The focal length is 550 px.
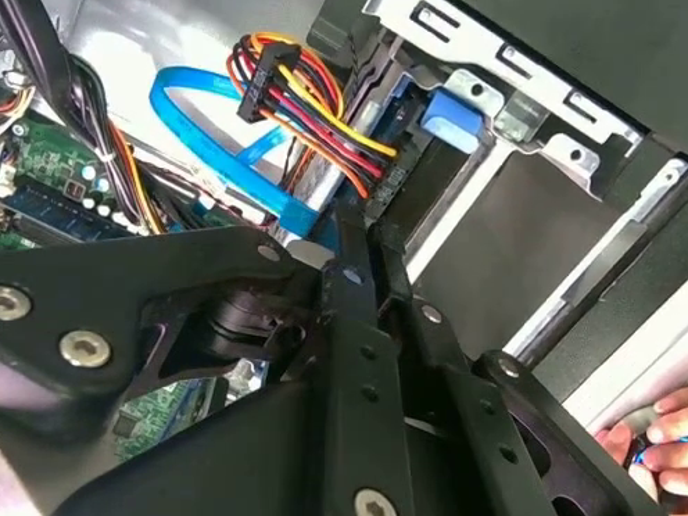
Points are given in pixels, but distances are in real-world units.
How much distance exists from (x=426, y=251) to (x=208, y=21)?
0.192m

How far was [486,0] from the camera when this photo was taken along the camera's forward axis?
0.132 metres

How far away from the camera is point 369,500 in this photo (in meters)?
0.063

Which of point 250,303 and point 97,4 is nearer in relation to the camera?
point 250,303

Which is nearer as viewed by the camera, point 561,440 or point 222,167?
point 561,440

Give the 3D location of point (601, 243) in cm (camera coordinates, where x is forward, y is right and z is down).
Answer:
(16.6, 7.6, -0.4)

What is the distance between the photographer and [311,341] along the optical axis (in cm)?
9.7

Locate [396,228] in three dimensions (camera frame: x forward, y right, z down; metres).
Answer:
(0.162, 0.015, -0.009)

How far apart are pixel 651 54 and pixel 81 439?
0.486ft

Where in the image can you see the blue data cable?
(189, 135)

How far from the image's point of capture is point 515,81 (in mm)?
144

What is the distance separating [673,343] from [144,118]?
38.1 cm

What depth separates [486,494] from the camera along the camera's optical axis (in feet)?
0.245

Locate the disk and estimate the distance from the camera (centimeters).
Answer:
(427, 169), 17.0 centimeters

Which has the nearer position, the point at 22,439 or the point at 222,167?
the point at 22,439

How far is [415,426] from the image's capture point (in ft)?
0.304

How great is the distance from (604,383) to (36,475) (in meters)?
0.418

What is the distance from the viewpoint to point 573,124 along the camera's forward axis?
15.0 centimetres

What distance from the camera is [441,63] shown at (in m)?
0.155
